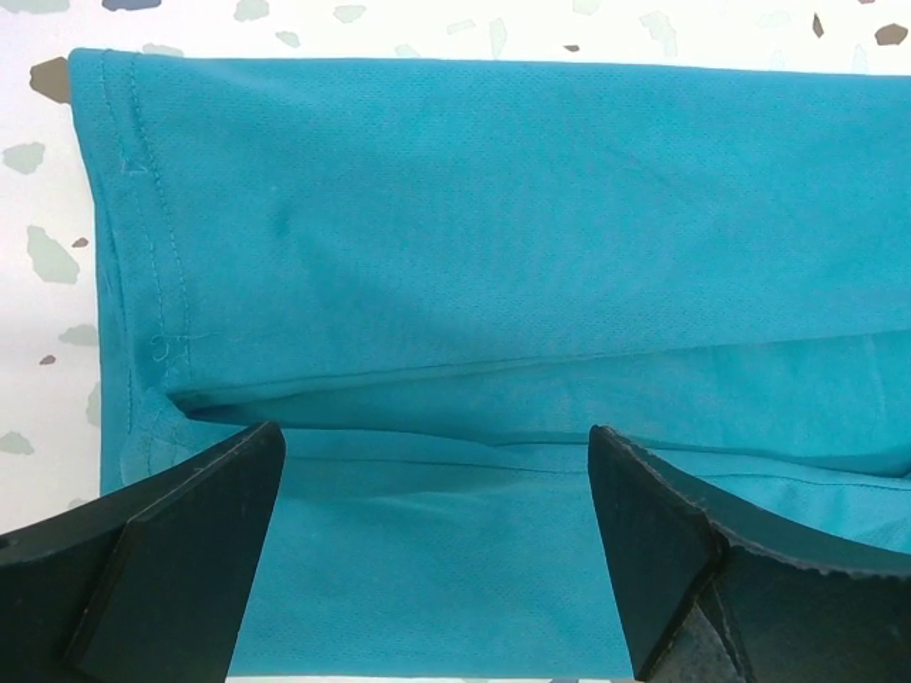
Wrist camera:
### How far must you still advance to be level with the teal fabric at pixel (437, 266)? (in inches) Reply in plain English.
The teal fabric at pixel (437, 266) lies ahead of the gripper tips, along the gripper axis, by 3 in.

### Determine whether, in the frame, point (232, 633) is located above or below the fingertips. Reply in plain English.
Point (232, 633) appears below the fingertips in the frame.

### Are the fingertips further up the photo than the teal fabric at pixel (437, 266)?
No.

